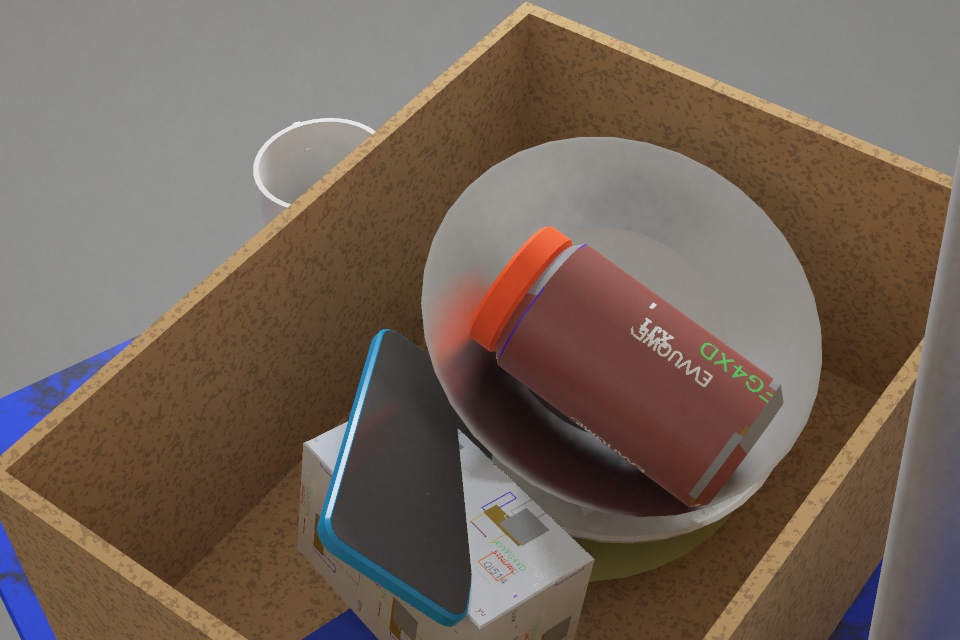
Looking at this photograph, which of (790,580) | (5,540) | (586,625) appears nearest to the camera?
(790,580)

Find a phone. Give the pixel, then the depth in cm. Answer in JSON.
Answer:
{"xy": [402, 484], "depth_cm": 67.3}

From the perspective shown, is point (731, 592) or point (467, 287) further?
point (731, 592)

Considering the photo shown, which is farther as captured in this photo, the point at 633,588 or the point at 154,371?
the point at 633,588

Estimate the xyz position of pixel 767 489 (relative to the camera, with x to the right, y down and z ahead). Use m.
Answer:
(0.156, 0.092, 0.842)

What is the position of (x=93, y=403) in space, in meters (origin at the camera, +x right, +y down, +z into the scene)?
(-0.173, 0.037, 0.693)

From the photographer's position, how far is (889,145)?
6.924ft

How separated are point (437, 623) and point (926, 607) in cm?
26.3

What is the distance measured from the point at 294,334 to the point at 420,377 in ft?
0.330

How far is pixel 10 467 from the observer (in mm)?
665

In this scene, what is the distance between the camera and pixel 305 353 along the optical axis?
32.40 inches

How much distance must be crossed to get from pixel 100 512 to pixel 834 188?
0.402m

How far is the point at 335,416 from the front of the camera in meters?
0.879

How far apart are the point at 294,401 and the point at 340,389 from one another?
42 millimetres

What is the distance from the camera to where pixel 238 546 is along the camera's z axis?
83.2 cm

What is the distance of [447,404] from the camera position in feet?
2.411

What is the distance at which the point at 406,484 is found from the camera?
67.4 centimetres

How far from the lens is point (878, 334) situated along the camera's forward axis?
33.48 inches
